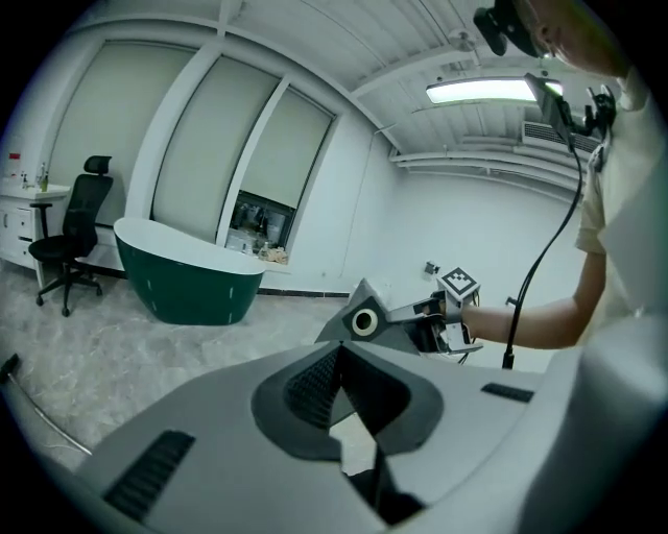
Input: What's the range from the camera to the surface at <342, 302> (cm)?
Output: The depth is 250.7 cm.
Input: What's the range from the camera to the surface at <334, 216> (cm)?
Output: The depth is 207.7 cm.
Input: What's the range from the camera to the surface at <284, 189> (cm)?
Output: The depth is 175.5 cm.
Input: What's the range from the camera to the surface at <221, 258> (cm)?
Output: The depth is 129.2 cm.
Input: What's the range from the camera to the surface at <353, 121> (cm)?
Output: The depth is 169.7 cm.
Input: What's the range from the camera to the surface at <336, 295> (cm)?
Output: The depth is 259.0 cm.
